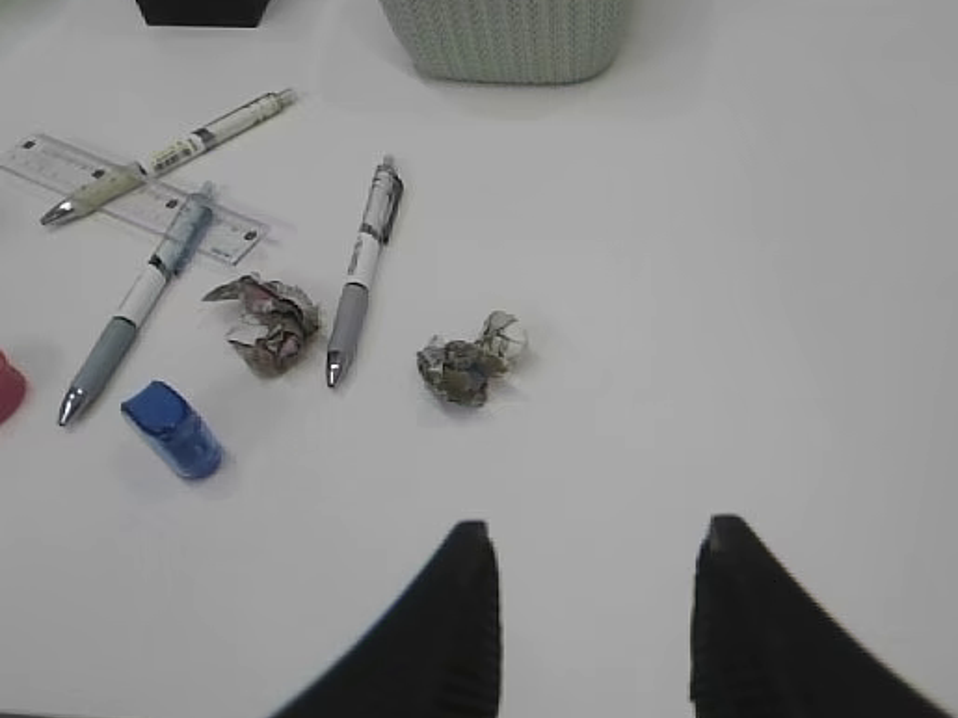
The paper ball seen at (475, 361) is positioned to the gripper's left.
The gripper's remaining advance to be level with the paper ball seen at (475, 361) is 257 millimetres.
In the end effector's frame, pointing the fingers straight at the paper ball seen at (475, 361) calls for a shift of 45 millimetres to the left and 92 millimetres down.
